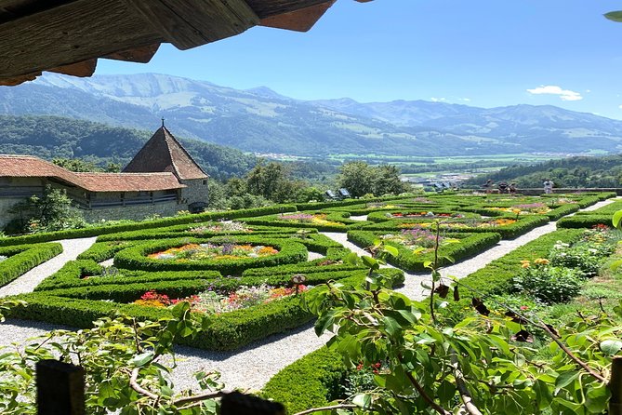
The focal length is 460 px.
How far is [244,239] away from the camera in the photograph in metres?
13.2

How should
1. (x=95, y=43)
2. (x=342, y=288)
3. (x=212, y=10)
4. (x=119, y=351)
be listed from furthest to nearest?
(x=119, y=351) → (x=342, y=288) → (x=95, y=43) → (x=212, y=10)

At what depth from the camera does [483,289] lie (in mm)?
7590

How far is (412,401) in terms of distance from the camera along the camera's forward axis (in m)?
1.48

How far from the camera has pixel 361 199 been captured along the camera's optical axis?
25.4 metres

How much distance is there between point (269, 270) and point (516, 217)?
36.0 ft

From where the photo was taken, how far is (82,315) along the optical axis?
716cm

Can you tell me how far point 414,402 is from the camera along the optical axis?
4.68 feet

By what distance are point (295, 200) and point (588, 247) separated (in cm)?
2171

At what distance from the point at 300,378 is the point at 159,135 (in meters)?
28.0

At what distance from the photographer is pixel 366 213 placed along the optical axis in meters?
20.4

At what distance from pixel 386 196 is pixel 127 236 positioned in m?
16.6

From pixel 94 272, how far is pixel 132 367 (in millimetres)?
9352

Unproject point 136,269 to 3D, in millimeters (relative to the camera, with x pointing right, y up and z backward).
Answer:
(-3975, -1406, -10477)

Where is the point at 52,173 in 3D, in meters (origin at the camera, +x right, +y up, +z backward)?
(-10.80, 1.42, -19.25)

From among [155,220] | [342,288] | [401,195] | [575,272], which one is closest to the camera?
[342,288]

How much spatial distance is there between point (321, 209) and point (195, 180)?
10.4 m

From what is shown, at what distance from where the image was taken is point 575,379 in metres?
1.18

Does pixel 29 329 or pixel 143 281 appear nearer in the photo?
pixel 29 329

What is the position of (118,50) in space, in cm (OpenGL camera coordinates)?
(-57, 46, -135)

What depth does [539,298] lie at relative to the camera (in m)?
7.65

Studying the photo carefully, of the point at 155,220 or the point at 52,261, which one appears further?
the point at 155,220

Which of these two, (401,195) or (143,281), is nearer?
(143,281)
